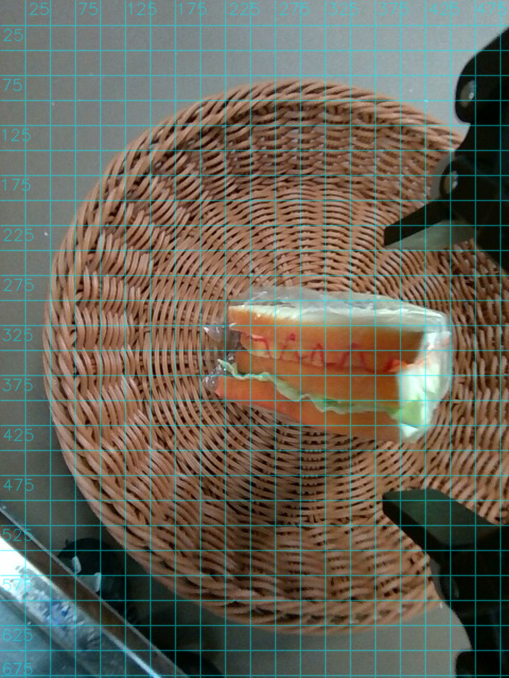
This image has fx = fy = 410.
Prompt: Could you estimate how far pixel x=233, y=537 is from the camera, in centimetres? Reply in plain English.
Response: The estimated depth of pixel x=233, y=537 from the camera is 22.0 cm.

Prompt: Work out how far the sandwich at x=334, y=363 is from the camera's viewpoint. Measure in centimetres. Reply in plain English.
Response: Along the camera's viewing axis, the sandwich at x=334, y=363 is 16.0 cm out.

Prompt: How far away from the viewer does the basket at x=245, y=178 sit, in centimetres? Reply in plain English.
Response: In this image, the depth of the basket at x=245, y=178 is roughly 25.8 cm.

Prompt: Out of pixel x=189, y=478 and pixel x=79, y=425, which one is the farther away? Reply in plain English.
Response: Seen from the camera, of pixel x=189, y=478 and pixel x=79, y=425 the further one is pixel x=189, y=478.

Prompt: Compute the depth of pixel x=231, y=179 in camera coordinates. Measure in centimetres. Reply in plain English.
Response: From where the picture was taken, pixel x=231, y=179 is about 25.5 cm away.

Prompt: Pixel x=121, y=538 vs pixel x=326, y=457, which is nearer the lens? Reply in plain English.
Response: Between pixel x=326, y=457 and pixel x=121, y=538, the nearer to the camera turns out to be pixel x=121, y=538.

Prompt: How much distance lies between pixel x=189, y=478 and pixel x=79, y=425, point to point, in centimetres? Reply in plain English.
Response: The direct distance between pixel x=189, y=478 and pixel x=79, y=425 works out to 7.4 cm.

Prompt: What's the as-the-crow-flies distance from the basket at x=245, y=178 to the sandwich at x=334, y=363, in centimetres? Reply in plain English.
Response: The basket at x=245, y=178 and the sandwich at x=334, y=363 are 15.2 cm apart.

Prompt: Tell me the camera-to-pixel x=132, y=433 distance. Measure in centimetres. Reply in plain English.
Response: The range from the camera to pixel x=132, y=433 is 21.9 cm.

